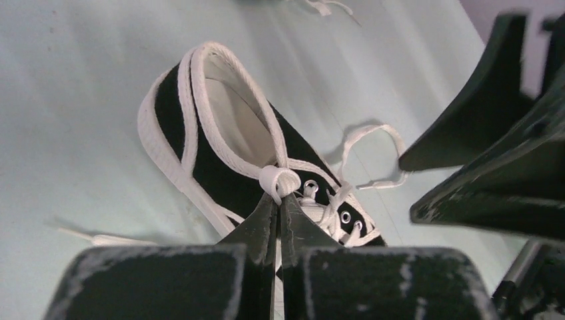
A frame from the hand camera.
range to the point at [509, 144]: 5 inches
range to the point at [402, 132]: 13 inches
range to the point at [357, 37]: 14 inches
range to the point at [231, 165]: 6 inches
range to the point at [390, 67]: 15 inches
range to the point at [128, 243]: 7 inches
